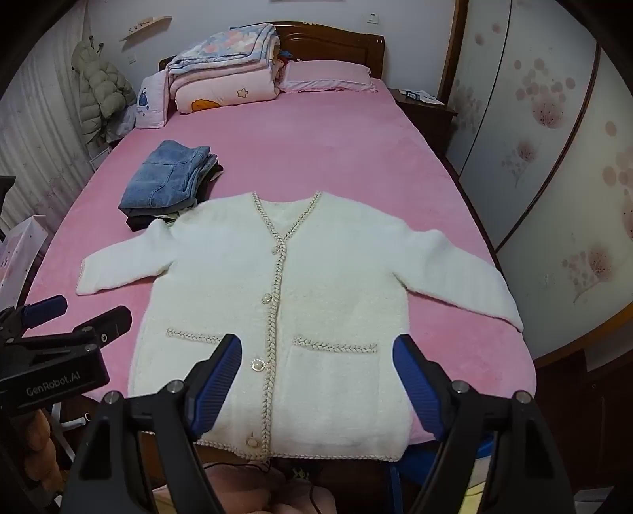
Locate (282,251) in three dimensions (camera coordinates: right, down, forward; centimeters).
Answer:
(-7.6, -4.4, 52.0)

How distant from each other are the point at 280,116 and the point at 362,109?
0.424 meters

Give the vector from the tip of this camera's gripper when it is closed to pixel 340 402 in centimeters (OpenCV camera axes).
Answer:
(3.5, 17.2, 21.7)

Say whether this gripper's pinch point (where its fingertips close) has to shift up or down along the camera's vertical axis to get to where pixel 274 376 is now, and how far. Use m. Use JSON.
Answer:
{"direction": "down", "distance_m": 0.133}

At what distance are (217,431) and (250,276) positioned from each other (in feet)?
1.021

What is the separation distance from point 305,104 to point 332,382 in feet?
4.232

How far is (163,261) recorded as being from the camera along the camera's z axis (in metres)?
0.482

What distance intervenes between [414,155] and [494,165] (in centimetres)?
84.2

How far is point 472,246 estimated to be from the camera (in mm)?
552

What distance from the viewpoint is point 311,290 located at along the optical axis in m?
0.470

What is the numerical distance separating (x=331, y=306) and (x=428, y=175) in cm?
58.8

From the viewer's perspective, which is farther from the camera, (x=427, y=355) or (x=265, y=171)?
(x=265, y=171)

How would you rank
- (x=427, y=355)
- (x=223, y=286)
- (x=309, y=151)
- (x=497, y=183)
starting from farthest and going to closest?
(x=497, y=183) → (x=309, y=151) → (x=223, y=286) → (x=427, y=355)

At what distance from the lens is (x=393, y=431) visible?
320mm

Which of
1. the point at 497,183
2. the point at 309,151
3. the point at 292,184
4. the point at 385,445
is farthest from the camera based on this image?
the point at 497,183

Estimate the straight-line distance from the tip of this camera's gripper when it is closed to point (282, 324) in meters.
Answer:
0.304

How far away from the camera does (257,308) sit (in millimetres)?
441

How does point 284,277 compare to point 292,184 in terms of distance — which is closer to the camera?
point 284,277

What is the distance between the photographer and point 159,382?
34.7 cm

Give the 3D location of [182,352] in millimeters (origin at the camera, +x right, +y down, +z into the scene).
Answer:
(-251, 150, 383)

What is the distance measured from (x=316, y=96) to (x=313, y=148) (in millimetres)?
695

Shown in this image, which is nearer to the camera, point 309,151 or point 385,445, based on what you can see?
point 385,445

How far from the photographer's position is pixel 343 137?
0.838 metres

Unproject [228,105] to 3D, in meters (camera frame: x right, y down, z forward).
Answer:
(-0.521, -0.973, 1.098)

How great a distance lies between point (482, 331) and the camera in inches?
16.24

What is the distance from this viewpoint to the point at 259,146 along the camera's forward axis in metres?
0.801

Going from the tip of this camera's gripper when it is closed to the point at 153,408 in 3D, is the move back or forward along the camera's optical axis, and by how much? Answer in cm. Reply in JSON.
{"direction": "back", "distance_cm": 6.4}
